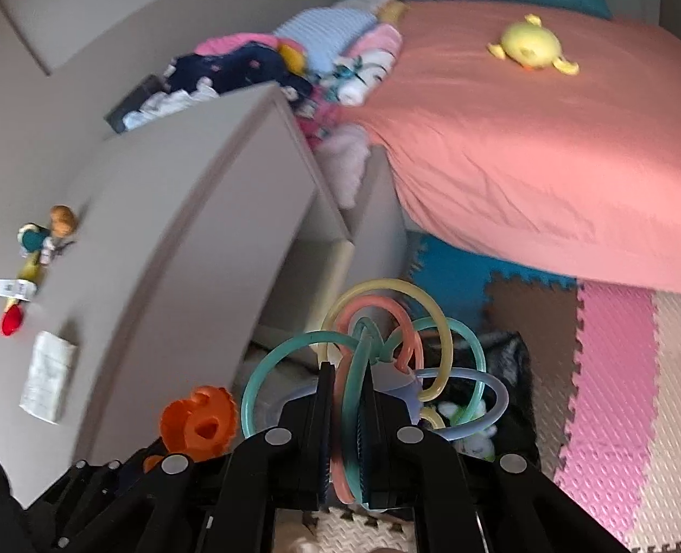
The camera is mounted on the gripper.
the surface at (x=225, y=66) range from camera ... 53.5 centimeters
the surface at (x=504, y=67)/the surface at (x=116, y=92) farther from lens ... the surface at (x=504, y=67)
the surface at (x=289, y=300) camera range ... 56.4 centimeters
